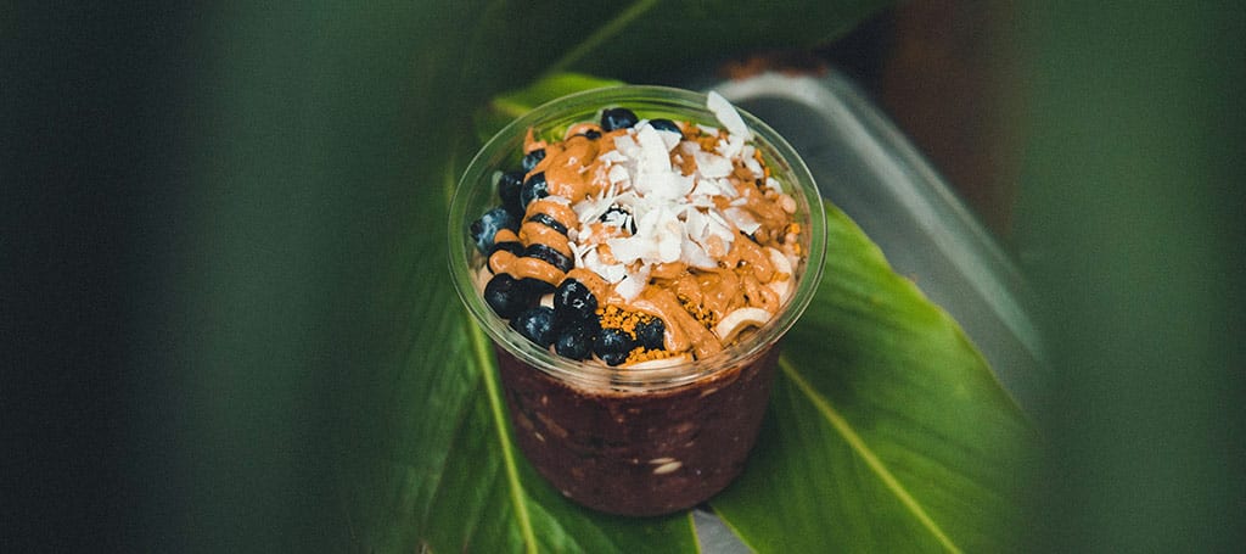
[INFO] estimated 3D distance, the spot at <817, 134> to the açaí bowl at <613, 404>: 9.1 inches.
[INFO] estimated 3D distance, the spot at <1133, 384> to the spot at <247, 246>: 4.5 inches.
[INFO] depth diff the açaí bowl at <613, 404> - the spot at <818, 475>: -3.0 inches.
